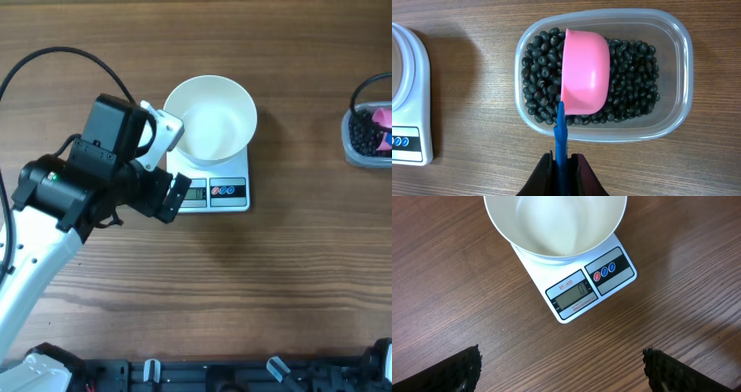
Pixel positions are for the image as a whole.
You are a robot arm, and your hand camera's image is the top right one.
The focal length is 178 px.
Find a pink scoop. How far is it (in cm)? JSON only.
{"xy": [586, 74], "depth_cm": 13.7}
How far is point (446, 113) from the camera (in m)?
0.28
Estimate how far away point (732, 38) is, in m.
0.20
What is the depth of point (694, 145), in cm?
21.1
